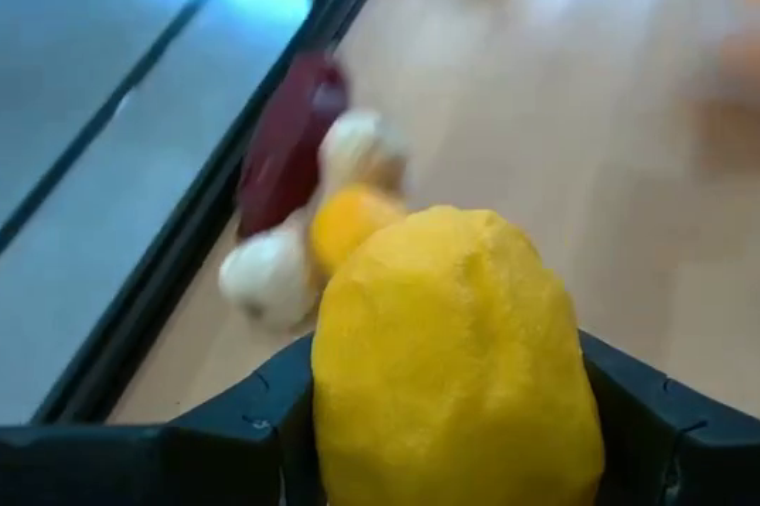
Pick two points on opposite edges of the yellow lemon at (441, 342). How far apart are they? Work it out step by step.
Physical size ≈ 4.3 cm
Edge pixels: (313, 344), (579, 341)
Size in pixels = √((579 − 313)² + (344 − 341)²) = 266 px
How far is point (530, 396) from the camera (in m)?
0.065
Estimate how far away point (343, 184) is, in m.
0.239
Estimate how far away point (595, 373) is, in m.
0.078
